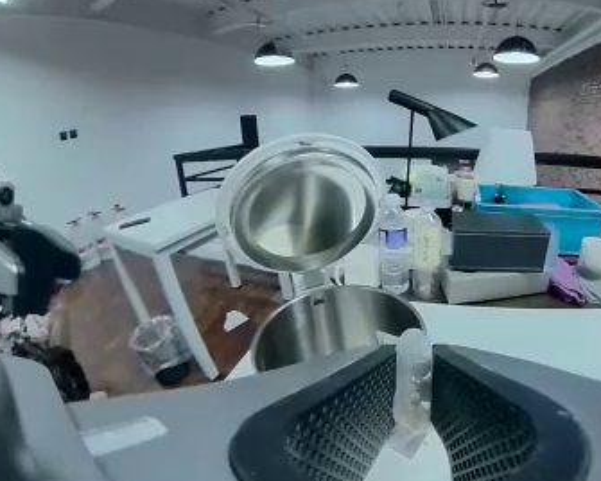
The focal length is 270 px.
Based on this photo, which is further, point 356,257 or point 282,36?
point 282,36

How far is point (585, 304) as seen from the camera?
0.363 meters

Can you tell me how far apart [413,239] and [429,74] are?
5721 mm

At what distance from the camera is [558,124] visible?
9.288 ft

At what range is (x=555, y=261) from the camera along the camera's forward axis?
446 millimetres

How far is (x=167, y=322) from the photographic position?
1.475 m

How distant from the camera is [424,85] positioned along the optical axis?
465.3cm

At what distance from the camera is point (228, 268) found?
2.274m

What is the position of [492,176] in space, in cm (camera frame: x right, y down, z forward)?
(56.4, -19.4, 65.8)

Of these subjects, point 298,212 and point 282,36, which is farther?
point 282,36

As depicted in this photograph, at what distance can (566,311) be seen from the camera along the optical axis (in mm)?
372

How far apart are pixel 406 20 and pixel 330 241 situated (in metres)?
5.313

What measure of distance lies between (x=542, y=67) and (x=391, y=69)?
123.97 inches

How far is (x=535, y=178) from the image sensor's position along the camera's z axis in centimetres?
60.3

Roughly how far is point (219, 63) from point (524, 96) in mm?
5883

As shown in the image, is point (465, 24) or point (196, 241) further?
point (465, 24)

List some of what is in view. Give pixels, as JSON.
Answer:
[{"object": "small pale tea bag", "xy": [411, 370]}]

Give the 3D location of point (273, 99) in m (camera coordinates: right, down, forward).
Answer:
(-0.686, -2.805, 5.347)
